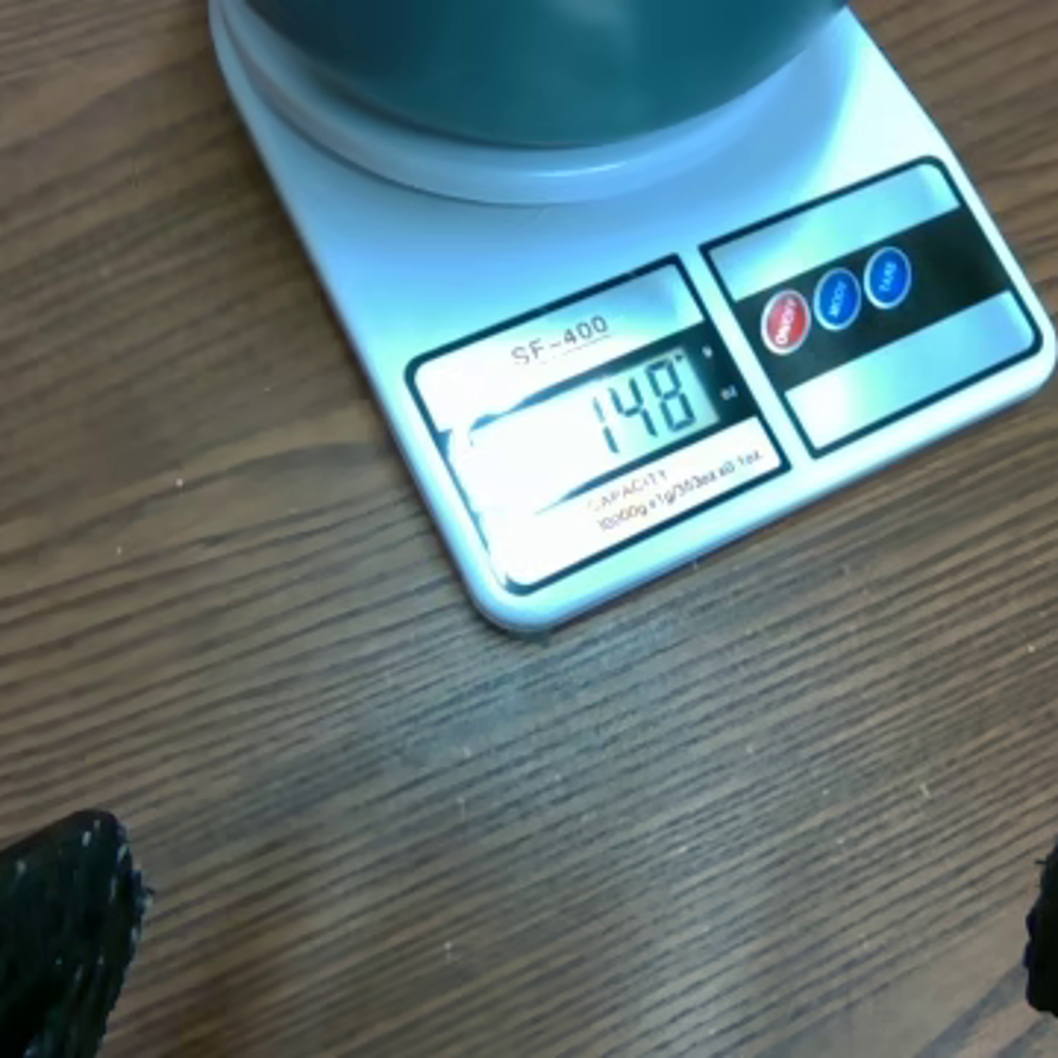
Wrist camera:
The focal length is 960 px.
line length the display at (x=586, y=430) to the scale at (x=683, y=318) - 0.03 m
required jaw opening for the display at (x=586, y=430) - 0.02 m
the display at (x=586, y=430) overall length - 0.06 m
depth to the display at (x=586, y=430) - 0.20 m
